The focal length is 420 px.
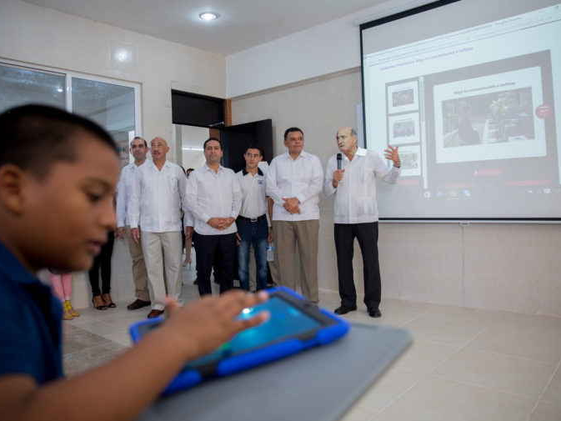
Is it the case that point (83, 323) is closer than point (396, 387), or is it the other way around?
point (396, 387)

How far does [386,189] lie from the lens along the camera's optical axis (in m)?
4.23

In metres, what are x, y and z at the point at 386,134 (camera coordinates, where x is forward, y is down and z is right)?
(4.16, -0.75, 1.05)

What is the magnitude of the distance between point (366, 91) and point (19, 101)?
3.43 metres

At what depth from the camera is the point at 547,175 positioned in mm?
3359

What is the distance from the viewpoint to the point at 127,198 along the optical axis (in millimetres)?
4369

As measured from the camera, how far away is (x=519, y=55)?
3.42 m

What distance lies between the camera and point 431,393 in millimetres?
2193

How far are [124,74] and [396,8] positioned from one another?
2.99 meters

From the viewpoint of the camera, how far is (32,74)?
13.6 ft

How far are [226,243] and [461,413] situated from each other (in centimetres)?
248

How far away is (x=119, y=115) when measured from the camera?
15.7 ft

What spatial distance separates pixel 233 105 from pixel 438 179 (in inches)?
121

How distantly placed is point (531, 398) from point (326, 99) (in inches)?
138

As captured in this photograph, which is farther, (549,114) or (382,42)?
(382,42)

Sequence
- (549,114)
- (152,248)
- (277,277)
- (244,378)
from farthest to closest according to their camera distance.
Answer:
(277,277), (152,248), (549,114), (244,378)

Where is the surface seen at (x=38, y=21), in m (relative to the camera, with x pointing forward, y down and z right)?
(4.10, -1.85, -2.37)

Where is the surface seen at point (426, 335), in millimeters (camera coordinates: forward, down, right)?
(3120, 933, 1089)

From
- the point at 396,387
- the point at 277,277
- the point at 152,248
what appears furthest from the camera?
the point at 277,277

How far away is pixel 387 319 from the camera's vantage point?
356 cm

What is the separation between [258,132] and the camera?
5317 mm

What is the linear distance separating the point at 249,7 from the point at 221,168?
171 cm

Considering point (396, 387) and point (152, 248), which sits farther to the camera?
point (152, 248)
